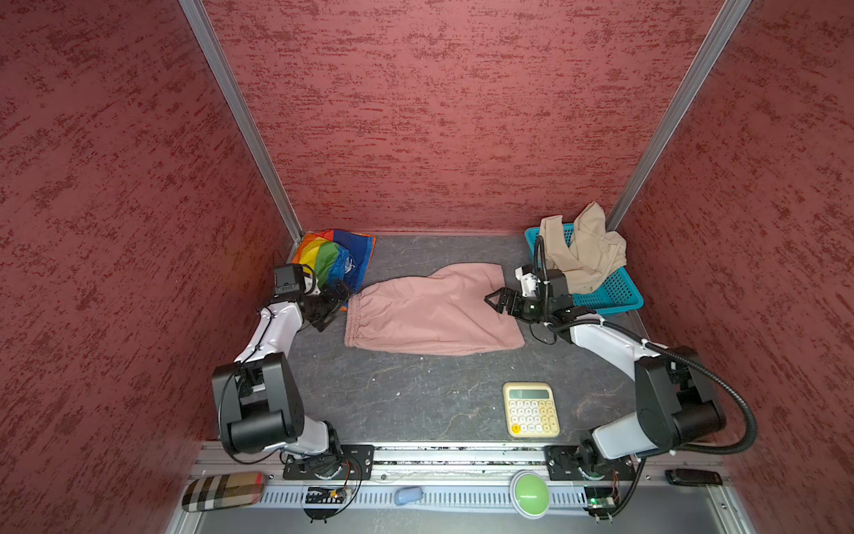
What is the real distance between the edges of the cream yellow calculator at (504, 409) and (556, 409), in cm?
13.3
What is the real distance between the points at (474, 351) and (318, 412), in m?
0.445
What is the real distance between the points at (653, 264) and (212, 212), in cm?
127.3
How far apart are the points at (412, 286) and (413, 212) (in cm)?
30.9
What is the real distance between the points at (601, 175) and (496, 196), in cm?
35.4
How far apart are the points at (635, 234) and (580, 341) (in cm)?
68.1
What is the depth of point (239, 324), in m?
0.910
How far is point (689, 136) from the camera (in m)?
0.883
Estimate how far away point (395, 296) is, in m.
1.023
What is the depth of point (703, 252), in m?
0.824
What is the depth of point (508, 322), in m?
0.988
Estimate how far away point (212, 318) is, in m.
0.802
